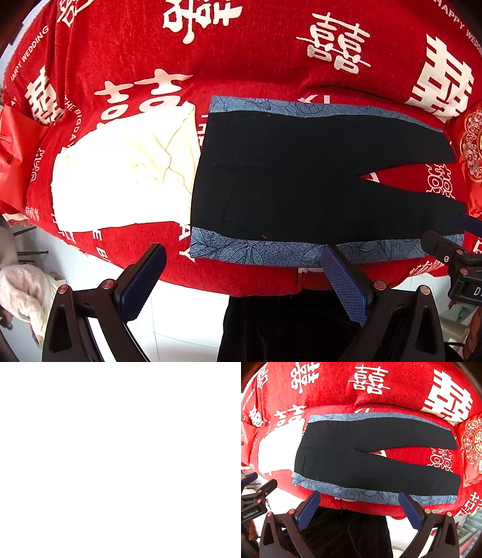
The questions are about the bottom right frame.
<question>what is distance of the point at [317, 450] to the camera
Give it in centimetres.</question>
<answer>30.7 centimetres</answer>
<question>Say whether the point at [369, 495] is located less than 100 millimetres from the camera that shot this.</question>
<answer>no</answer>
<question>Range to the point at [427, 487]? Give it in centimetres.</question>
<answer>24.3 centimetres</answer>
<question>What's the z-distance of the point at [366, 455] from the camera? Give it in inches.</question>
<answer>11.3 inches</answer>
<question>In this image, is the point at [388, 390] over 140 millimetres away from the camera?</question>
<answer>yes</answer>
